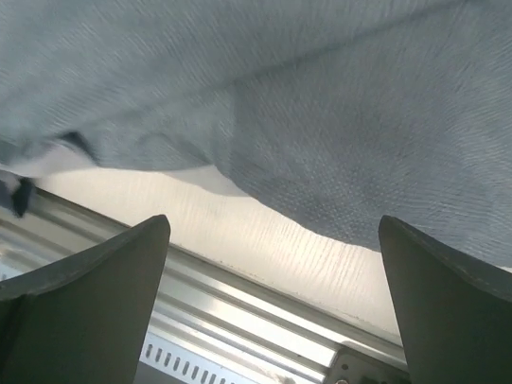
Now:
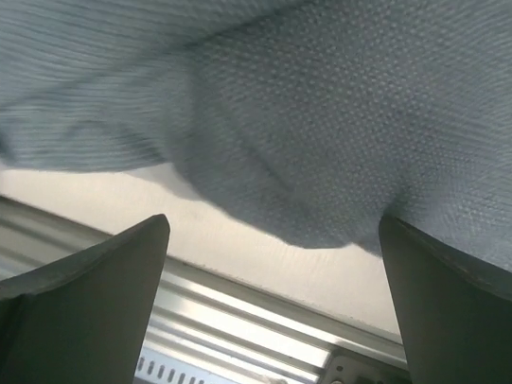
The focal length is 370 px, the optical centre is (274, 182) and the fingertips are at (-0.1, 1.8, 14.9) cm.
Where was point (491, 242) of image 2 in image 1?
[466, 233]
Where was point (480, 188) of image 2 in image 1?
[452, 187]
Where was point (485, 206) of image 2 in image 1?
[457, 201]
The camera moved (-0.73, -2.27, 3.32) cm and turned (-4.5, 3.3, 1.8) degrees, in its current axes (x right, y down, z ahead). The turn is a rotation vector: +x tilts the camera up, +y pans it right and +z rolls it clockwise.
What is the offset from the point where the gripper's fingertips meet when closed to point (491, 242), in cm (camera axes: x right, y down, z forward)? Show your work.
In image 1: (466, 233)
Lens distortion: small
Corrected for the turn = (466, 233) rotated by (4.5, -3.3, -1.8) degrees = (439, 197)
Disparity in x = 439 - 491 = -52 px
Pixels from centre = 439 - 274 = 165 px
Depth = (focal length * move right - pixels from centre * move ahead) / disparity = (370 * (-0.73) - 165 * 3.32) / (-52) = (-270.1 - 547.8) / (-52) = -817.9 / (-52) = 15.7 cm
Right of the camera = (x - centre x) * depth / focal length = (491 - 274) * 15.7 / 370 = 9.2 cm
Down from the camera = (y - centre y) * depth / focal length = (242 - 182) * 15.7 / 370 = 2.5 cm
Offset = (right, down, depth) - fingertips = (9.2, 2.5, 15.7) - (-0.1, 1.8, 14.9) = (9.3, 0.7, 0.8) cm
Between the fingers? no
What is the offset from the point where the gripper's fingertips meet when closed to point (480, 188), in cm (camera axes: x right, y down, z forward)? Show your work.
In image 1: (452, 187)
Lens distortion: small
Corrected for the turn = (452, 187) rotated by (4.5, -3.3, -1.8) degrees = (426, 153)
Disparity in x = 426 - 480 = -54 px
Pixels from centre = 426 - 274 = 152 px
Depth = (focal length * move right - pixels from centre * move ahead) / disparity = (370 * (-0.73) - 152 * 3.32) / (-54) = (-270.1 - 504.64) / (-54) = -774.74 / (-54) = 14.3 cm
Right of the camera = (x - centre x) * depth / focal length = (480 - 274) * 14.3 / 370 = 8.0 cm
Down from the camera = (y - centre y) * depth / focal length = (188 - 182) * 14.3 / 370 = 0.2 cm
Offset = (right, down, depth) - fingertips = (8.0, 0.2, 14.3) - (-0.1, 1.8, 14.9) = (8.1, -1.6, -0.6) cm
Between the fingers? no
